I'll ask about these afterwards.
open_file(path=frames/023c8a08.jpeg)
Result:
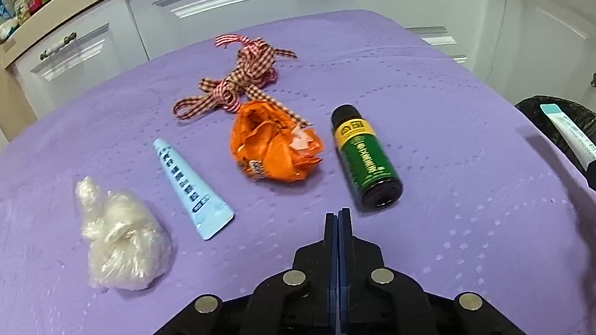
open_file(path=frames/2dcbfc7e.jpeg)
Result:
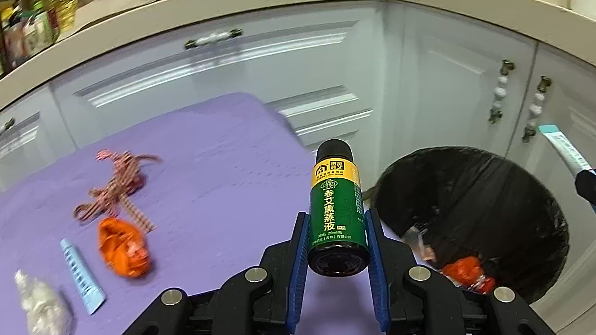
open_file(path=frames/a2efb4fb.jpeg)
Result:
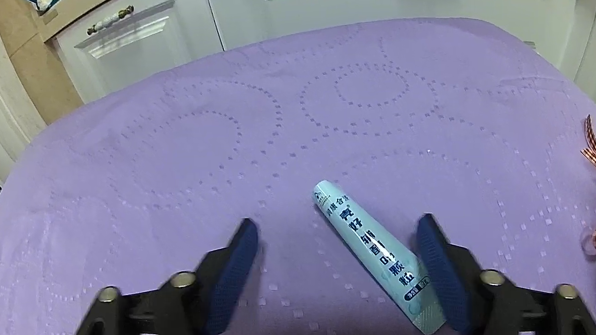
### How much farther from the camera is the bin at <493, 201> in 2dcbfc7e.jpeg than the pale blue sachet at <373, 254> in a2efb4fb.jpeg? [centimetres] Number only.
27.6

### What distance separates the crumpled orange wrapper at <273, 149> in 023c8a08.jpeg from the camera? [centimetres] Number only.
14.8

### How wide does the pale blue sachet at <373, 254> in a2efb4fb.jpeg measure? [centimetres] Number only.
1.9

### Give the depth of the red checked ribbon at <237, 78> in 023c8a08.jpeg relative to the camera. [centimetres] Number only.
21.6

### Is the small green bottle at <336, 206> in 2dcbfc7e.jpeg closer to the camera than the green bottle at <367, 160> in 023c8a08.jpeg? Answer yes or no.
yes

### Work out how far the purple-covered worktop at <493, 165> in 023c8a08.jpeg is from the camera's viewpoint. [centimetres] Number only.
16.3

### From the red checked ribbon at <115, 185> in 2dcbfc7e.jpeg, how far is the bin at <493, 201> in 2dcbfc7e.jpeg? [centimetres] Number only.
50.8

